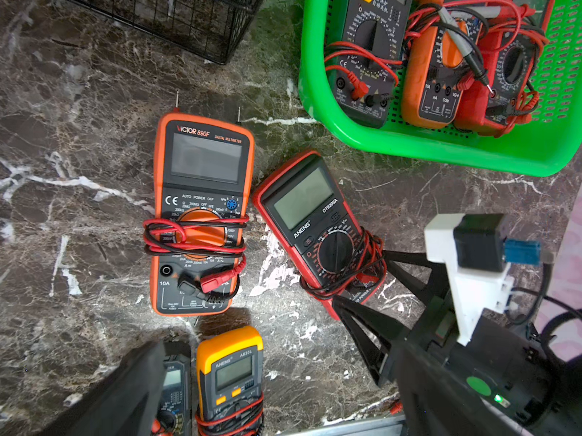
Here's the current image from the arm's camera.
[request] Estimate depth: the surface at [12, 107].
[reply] ~0.179 m.
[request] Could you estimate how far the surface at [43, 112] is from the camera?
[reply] ~0.187 m.
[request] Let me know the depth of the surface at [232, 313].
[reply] ~0.281 m.
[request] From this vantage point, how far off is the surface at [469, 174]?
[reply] ~0.391 m.
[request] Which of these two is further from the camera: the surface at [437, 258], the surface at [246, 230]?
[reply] The surface at [246, 230].
